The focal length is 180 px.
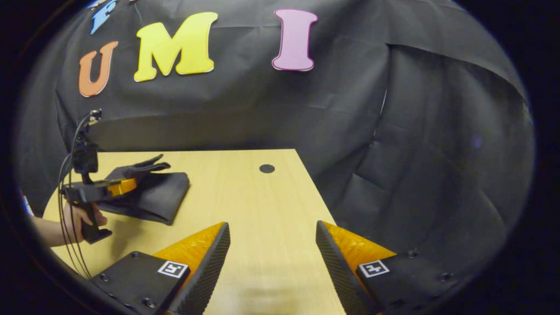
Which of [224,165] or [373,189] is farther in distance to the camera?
[373,189]

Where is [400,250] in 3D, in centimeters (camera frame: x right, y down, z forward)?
(70.6, 61.7, 69.1)

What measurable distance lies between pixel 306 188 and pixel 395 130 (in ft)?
1.715

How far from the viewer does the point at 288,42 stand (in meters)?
0.504

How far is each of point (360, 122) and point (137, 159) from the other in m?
1.033

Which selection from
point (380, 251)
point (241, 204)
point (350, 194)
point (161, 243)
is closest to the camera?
point (380, 251)

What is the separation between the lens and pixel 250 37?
48.3cm

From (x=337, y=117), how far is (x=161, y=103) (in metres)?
0.745

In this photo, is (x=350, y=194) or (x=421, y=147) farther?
(x=350, y=194)

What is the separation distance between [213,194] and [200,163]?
0.669 ft

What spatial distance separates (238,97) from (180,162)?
36.9 cm

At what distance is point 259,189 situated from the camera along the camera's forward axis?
20.84 inches

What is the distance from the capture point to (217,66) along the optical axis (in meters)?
0.527

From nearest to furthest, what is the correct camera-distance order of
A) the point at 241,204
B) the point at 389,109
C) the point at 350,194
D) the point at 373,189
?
the point at 241,204 < the point at 389,109 < the point at 373,189 < the point at 350,194

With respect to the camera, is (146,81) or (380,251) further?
(146,81)

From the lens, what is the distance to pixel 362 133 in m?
0.765

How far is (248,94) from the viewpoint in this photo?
1.995 feet

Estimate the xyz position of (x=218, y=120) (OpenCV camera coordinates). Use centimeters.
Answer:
(-24.2, -16.8, 64.9)

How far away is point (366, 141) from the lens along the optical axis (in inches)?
31.31

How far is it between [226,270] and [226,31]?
0.805 m

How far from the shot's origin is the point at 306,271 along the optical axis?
0.947ft

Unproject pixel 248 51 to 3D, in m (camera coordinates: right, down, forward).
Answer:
(-0.108, -0.432, 0.514)

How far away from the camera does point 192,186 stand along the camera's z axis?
19.83 inches
